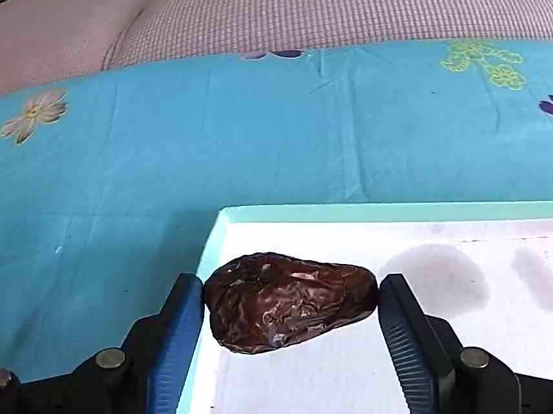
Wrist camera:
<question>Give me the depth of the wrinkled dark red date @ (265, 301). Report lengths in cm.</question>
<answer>11.2</answer>
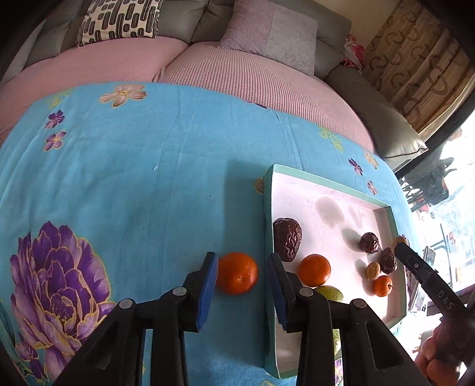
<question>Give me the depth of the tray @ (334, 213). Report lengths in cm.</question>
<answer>25.4</answer>
